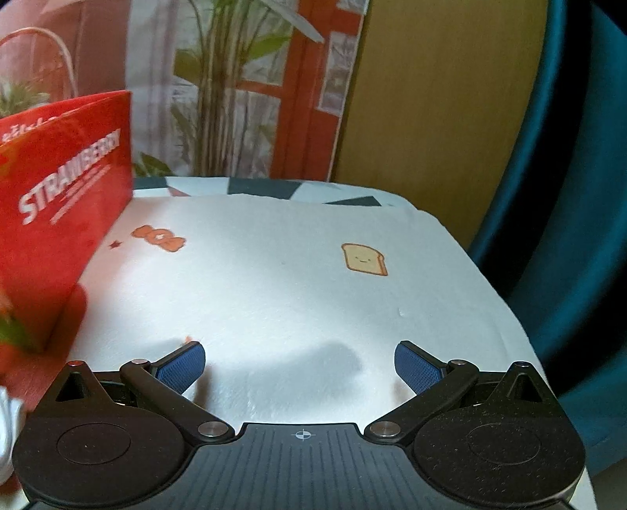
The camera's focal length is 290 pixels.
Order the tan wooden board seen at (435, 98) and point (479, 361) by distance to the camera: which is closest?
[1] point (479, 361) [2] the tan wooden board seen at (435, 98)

[1] point (479, 361)

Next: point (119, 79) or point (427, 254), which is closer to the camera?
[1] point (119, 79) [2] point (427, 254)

[2] point (427, 254)

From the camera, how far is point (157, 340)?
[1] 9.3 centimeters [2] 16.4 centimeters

[2] 16.4 centimeters

